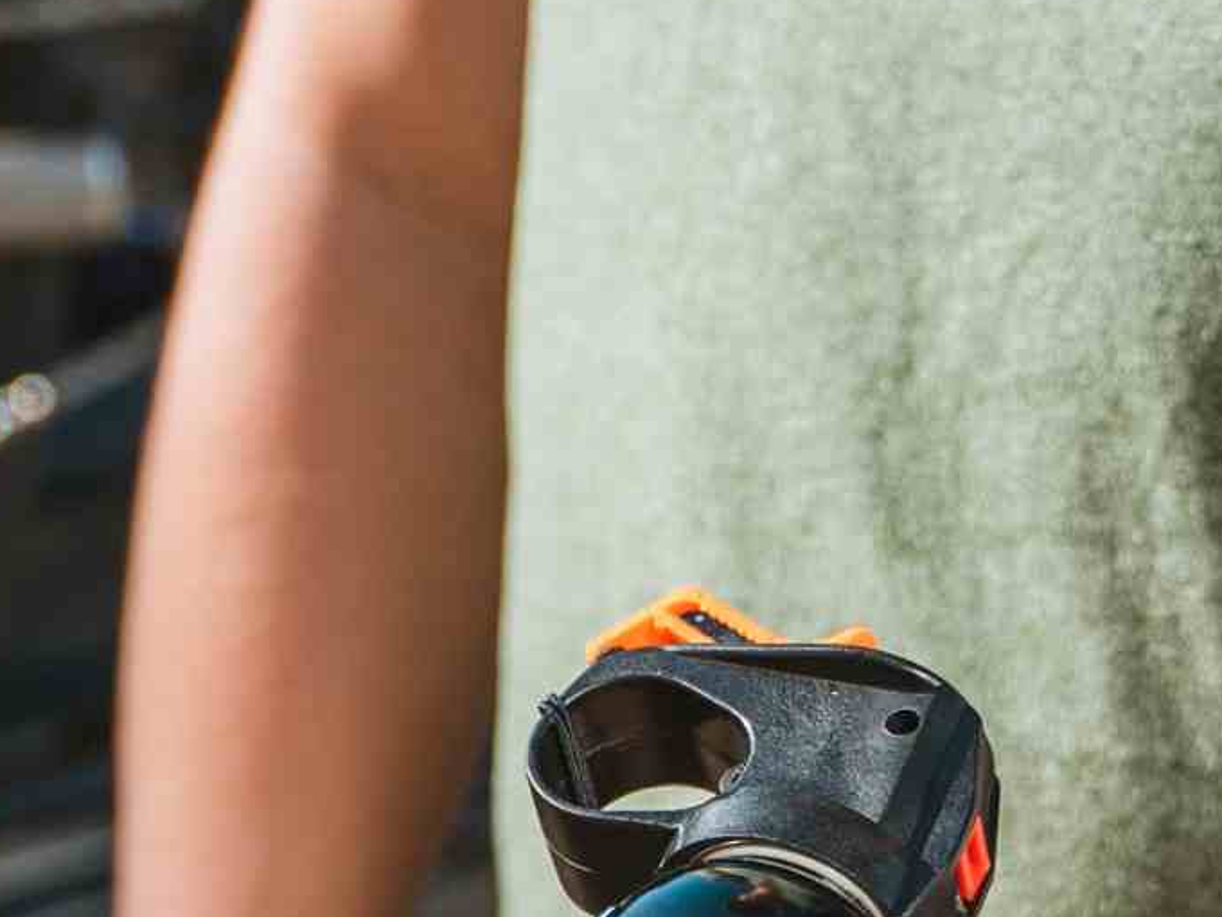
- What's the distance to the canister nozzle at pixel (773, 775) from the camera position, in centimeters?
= 86.7
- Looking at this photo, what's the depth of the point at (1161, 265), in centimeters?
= 99.6
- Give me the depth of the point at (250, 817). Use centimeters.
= 119.0
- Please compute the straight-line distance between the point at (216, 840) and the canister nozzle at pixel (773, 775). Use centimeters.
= 34.6
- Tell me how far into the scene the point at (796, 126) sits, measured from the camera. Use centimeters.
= 104.3
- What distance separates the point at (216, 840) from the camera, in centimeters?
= 119.4
